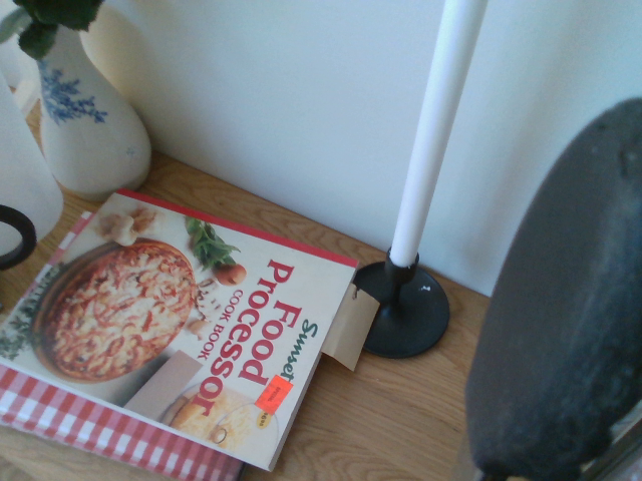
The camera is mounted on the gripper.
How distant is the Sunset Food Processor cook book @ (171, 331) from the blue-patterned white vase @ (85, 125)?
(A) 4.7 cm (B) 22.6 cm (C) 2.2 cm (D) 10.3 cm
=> (B)
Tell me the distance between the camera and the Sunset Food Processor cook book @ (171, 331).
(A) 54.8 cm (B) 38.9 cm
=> (A)
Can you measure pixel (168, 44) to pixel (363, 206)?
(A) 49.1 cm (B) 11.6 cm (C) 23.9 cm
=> (C)
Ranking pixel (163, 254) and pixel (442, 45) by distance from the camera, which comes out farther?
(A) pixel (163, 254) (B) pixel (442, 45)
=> (A)
